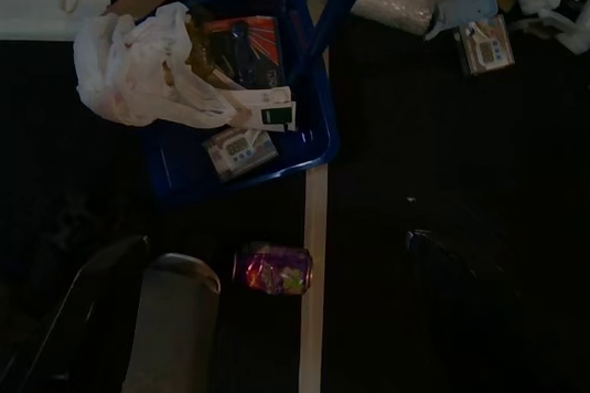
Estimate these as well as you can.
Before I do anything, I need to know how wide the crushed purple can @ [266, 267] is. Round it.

6 centimeters.

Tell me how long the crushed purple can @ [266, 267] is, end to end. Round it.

10 centimeters.

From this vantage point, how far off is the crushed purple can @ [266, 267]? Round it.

59 centimeters.

